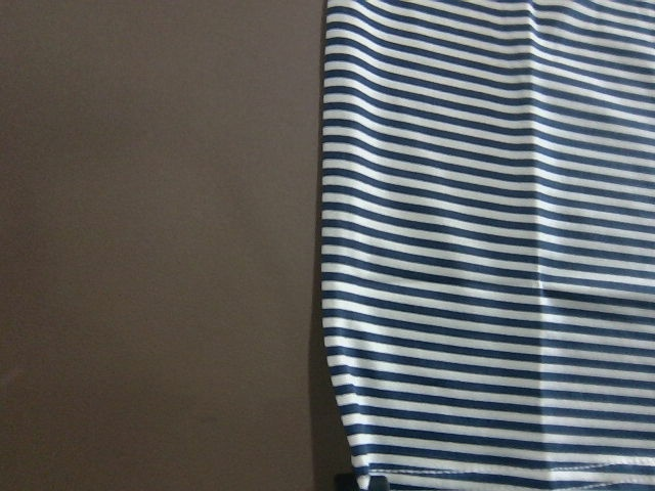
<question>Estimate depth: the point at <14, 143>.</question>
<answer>Approximately 6.5 in.</answer>
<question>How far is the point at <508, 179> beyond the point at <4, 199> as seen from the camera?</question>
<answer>The point at <508, 179> is farther by 1.4 in.</answer>
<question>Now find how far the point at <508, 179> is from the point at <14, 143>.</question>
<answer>About 7.3 in apart.</answer>
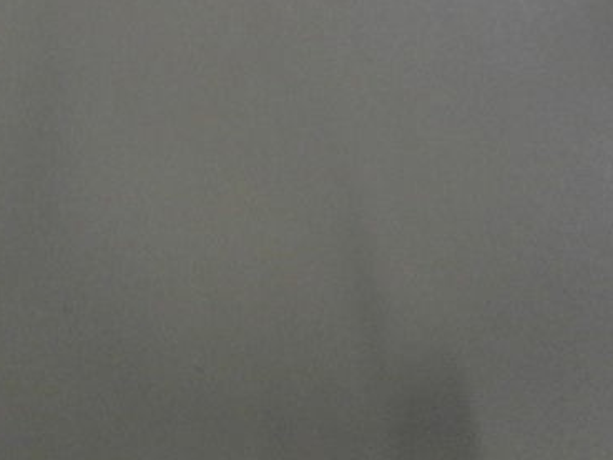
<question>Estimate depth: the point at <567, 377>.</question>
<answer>Approximately 8.1 in.</answer>
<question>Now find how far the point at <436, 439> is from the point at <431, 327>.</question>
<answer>About 1.1 in apart.</answer>
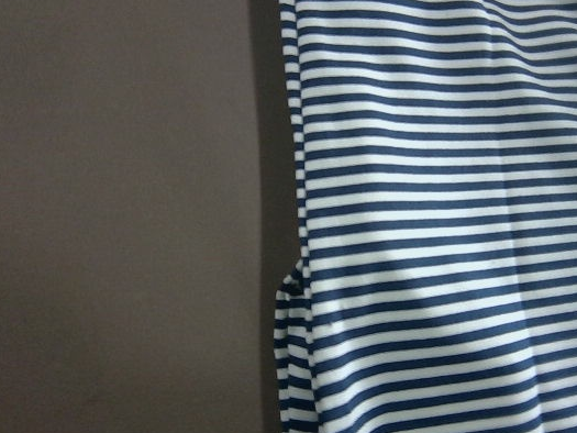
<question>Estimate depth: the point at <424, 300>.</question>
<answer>Approximately 7.4 in.</answer>
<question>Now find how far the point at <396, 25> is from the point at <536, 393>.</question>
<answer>About 6.3 in apart.</answer>
